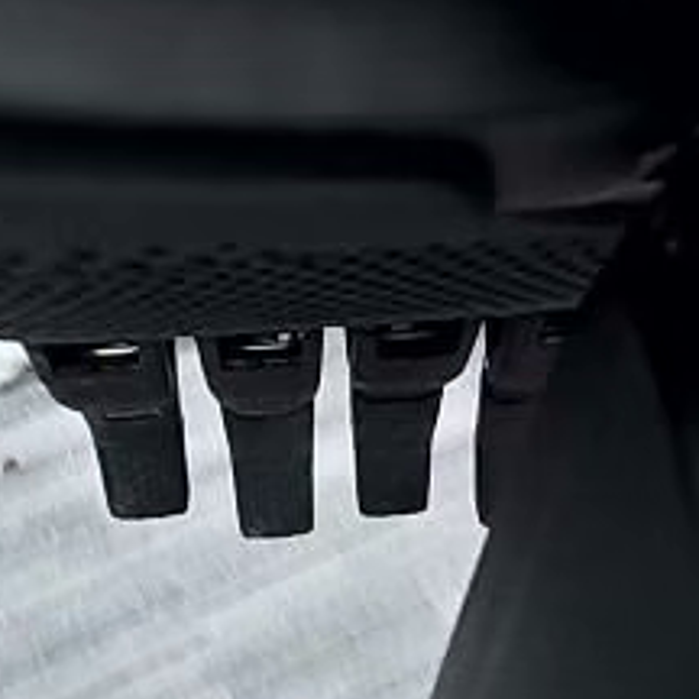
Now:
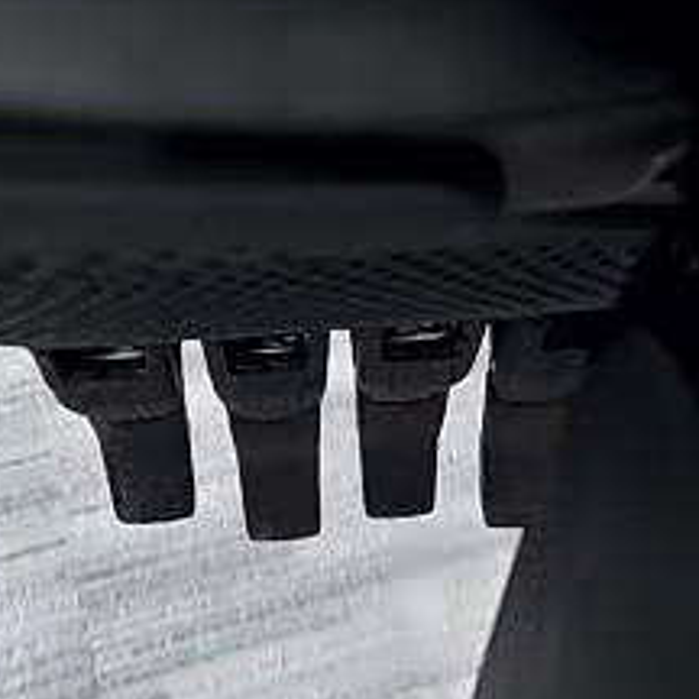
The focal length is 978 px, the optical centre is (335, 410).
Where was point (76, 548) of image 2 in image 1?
[206, 659]
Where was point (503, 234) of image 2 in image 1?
on the gripper
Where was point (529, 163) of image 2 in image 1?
on the gripper
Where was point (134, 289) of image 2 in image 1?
on the gripper
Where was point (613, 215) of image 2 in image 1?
on the gripper
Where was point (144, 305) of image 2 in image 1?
on the gripper
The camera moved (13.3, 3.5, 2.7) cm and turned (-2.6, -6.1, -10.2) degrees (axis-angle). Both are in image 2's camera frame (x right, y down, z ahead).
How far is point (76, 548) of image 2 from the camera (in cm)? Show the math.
Same point in image 1: (206, 659)
Lens distortion: small
Corrected for the turn = (206, 659) rotated by (2.6, 6.1, 10.2) degrees = (274, 593)
Parallax in x = 274 - 76 = 198 px
Pixels from centre = 274 - 335 = -61 px
Depth = (focal length × move right - pixels from centre × move ahead) / parallax = (978 × 13.3 - (-61) × 2.7) / 198 = (13007.4 - (-164.7)) / 198 = 13172.1 / 198 = 66.5 cm
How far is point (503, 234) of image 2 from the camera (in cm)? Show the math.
Same point in image 1: it moves with the camera, so can't triangulate
Depth ≈ 7.0 cm
